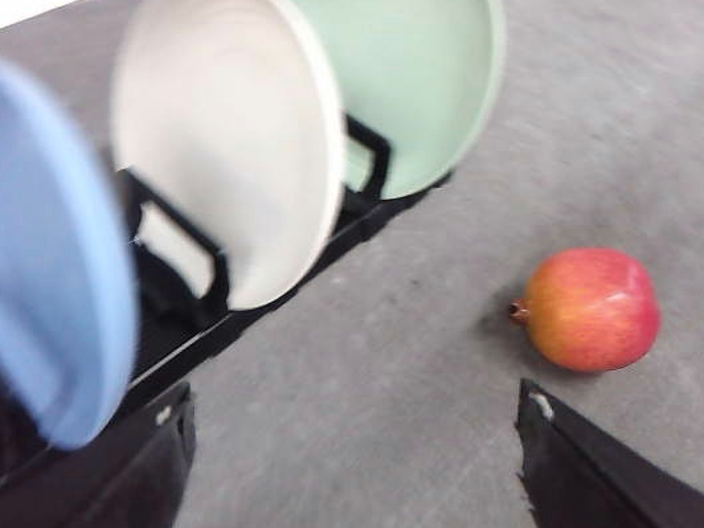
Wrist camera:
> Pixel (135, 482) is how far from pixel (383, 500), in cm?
They're about 27.0 centimeters apart.
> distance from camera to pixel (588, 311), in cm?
35.3 centimeters or so.
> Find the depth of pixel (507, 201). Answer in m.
Estimated at 0.500 meters.
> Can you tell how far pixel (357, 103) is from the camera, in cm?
About 48.6 centimeters from the camera.
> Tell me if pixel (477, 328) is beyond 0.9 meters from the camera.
nope
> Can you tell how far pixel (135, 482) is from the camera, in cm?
About 9.6 centimeters.
